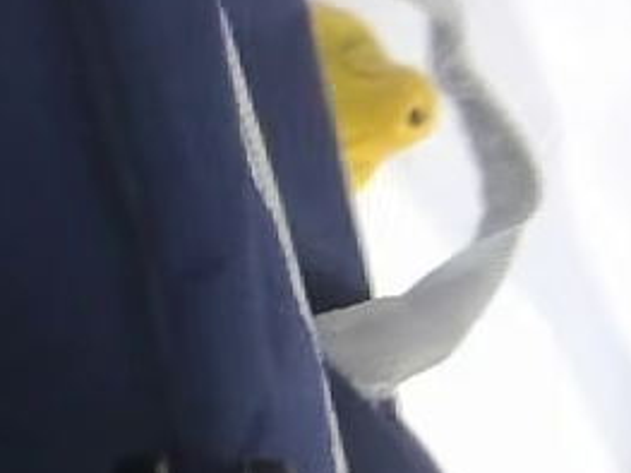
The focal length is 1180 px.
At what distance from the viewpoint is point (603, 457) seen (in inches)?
22.03

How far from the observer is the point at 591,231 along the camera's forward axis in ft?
1.889

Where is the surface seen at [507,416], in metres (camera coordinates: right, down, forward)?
(0.079, 0.075, 0.503)

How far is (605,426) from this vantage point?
0.565m

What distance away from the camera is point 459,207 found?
0.488 m

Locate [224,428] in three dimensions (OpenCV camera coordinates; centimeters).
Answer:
(-0.9, 1.8, 11.0)

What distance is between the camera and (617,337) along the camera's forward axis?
582 mm

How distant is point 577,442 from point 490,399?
6.9 cm

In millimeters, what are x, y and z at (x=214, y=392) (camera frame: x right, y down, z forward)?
(-9, 15, 110)

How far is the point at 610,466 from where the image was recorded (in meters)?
0.562

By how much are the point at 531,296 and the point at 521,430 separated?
0.194 feet

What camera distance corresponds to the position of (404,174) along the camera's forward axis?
46.0 centimetres

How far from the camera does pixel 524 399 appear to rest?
1.688 ft

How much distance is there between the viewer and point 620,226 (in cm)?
59.7
